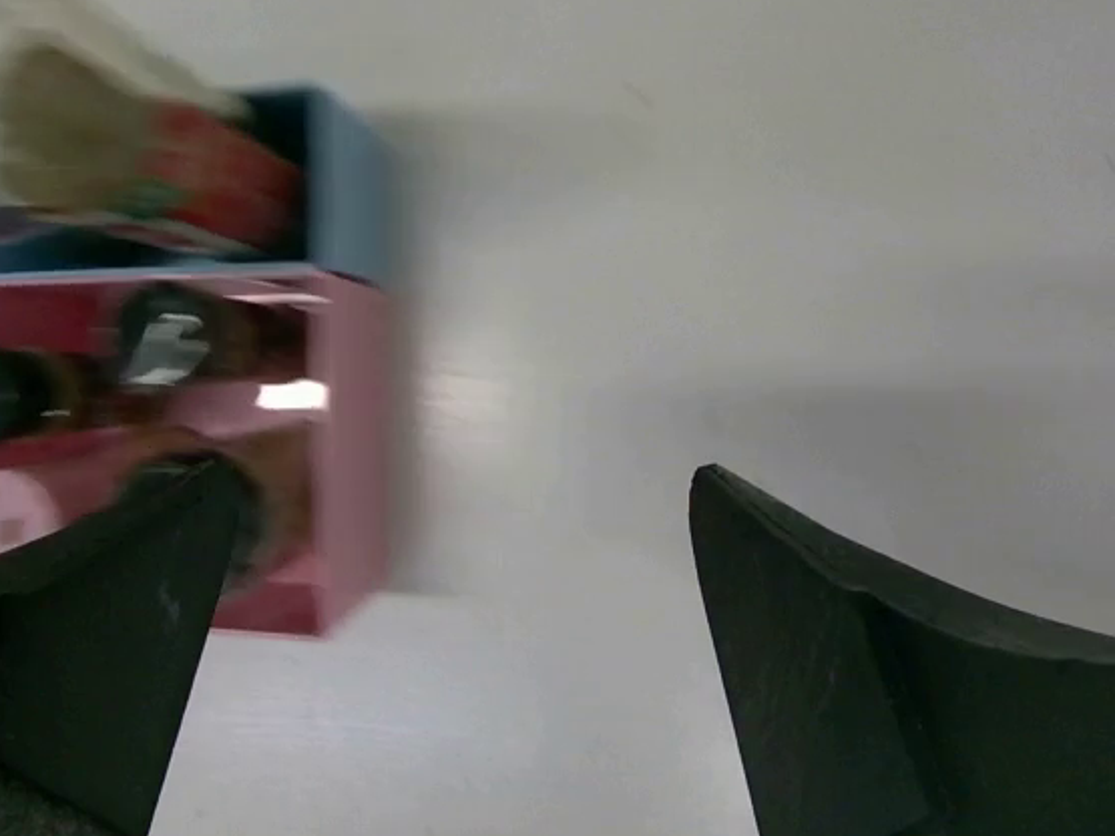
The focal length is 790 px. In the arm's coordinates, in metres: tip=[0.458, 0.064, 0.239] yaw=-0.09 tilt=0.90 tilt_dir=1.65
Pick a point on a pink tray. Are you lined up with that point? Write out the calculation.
Pink tray: at (51, 312)
Spot straight below the gripper: (577, 426)
Error right in the image ≈ -0.255 m
Error up in the image ≈ 0.053 m
Image right, in the arm's axes = (cos(yaw), sin(yaw)) = (cos(-0.09), sin(-0.09)) = (0.996, -0.090)
Image up, in the arm's axes = (-sin(yaw), cos(yaw)) = (0.090, 0.996)
Move = error right × image right + error up × image up = -0.255 × (0.996, -0.090) + 0.053 × (0.090, 0.996) = (-0.249, 0.076) m
New position = tip + move = (0.458, 0.064) + (-0.249, 0.076) = (0.209, 0.140) m
Length of the move = √((-0.249)² + 0.076²) = 0.260 m
Lined up (within 0.02 m)? 0.260 ≥ 0.02, so no
